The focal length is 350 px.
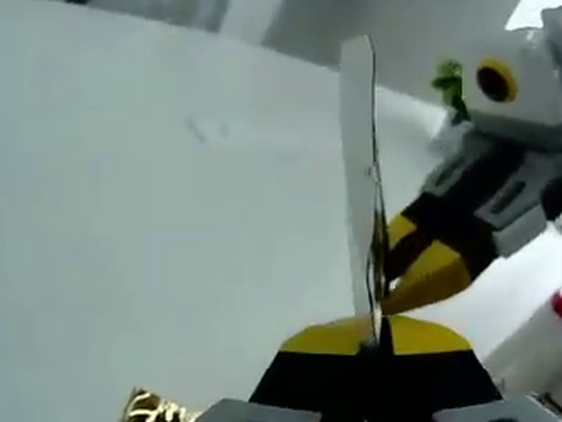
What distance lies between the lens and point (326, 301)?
11.85 inches

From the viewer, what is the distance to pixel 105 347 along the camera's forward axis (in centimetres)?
19.0

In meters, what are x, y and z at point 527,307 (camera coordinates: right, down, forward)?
(0.344, 0.155, 0.408)

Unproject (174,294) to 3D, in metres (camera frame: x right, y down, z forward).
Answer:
(-0.080, 0.061, 0.247)

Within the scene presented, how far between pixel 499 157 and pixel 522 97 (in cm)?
4.5

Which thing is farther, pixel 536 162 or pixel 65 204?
pixel 65 204

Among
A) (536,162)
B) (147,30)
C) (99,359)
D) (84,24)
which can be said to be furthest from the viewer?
(147,30)

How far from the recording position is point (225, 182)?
384 millimetres

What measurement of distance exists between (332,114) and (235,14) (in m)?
2.057

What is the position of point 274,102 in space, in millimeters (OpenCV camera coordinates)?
(-17, -207, 661)

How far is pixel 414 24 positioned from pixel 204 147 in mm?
2501

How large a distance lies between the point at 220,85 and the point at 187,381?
53.3 centimetres

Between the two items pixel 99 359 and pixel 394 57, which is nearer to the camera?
pixel 99 359

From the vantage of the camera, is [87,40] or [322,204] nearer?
[322,204]

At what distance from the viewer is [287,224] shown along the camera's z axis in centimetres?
37.1

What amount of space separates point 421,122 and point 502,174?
1.084 meters

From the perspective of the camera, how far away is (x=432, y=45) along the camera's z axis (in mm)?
2214

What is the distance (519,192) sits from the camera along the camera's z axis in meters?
0.159

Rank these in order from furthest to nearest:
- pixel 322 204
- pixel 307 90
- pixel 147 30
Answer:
1. pixel 307 90
2. pixel 147 30
3. pixel 322 204

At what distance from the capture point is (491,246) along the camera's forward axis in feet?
0.518

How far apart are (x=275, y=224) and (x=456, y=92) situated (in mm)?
852

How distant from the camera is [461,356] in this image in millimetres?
74

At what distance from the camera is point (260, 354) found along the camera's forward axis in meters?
0.235
